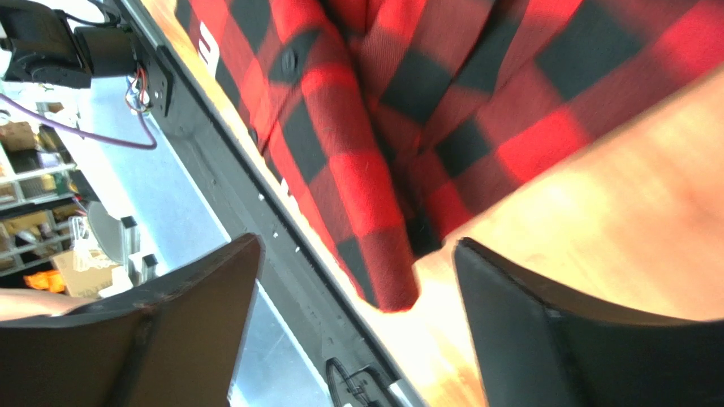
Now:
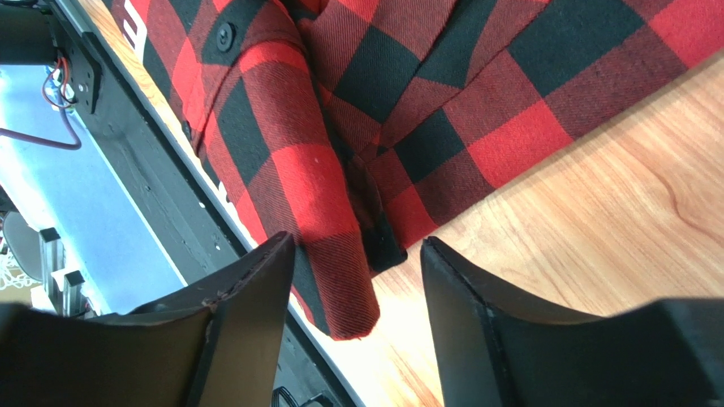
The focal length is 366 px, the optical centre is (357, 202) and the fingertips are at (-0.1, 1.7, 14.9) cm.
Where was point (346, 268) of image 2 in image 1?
[392, 255]
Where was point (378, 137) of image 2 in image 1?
[418, 139]
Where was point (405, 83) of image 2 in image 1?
[442, 91]
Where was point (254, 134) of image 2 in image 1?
[314, 143]
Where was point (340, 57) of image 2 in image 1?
[385, 70]
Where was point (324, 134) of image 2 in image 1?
[373, 143]
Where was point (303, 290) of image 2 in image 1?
[356, 272]
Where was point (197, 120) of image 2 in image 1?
[263, 129]
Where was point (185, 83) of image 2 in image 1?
[253, 97]
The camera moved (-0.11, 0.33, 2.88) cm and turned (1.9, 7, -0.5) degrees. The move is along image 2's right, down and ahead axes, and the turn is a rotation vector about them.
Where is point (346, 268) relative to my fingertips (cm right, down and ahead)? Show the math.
Match in image 1: (392, 255)
Lens distortion: small
Corrected for the turn = (392, 255) rotated by (-1.9, -7, 0.5) degrees = (347, 267)
Shift in x = 347 - 346 = 1 px, too small to triangulate
Depth ≈ 14.8 cm
Right of the camera = (x - centre x) * depth / focal length = (346 - 357) * 14.8 / 366 = -0.4 cm
Down from the camera = (y - centre y) * depth / focal length = (268 - 202) * 14.8 / 366 = 2.7 cm
From the fingertips = (right, down, depth) - fingertips = (-0.4, 2.7, 14.8) - (-0.1, 1.7, 14.9) = (-0.3, 1.0, -0.1) cm
Is that point where the fingertips would close? yes
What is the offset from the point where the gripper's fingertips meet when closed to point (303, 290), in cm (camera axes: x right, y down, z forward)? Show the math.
Match in image 1: (356, 272)
Lens distortion: small
Corrected for the turn = (356, 272) rotated by (-1.9, -7, 0.5) degrees = (310, 285)
Shift in x = 310 - 303 = 7 px, too small to triangulate
Depth ≈ 15.7 cm
Right of the camera = (x - centre x) * depth / focal length = (303 - 357) * 15.7 / 366 = -2.3 cm
Down from the camera = (y - centre y) * depth / focal length = (290 - 202) * 15.7 / 366 = 3.8 cm
From the fingertips = (right, down, depth) - fingertips = (-2.3, 3.8, 15.7) - (-0.1, 1.7, 14.9) = (-2.2, 2.1, 0.8) cm
Is that point where the fingertips would close? no
